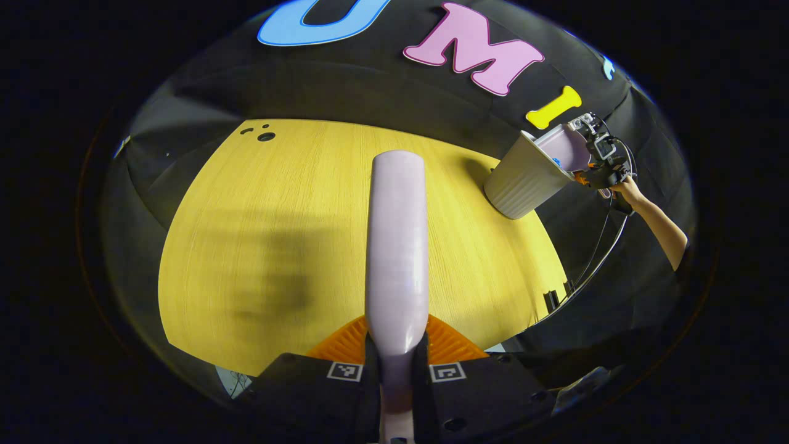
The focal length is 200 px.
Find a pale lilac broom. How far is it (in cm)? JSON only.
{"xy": [396, 246], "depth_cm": 11.2}
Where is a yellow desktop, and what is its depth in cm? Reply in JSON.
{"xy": [259, 246], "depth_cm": 26.5}
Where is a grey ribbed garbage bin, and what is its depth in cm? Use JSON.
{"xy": [524, 179], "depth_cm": 42.6}
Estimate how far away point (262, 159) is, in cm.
35.9
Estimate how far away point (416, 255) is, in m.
0.11
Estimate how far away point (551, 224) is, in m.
0.70
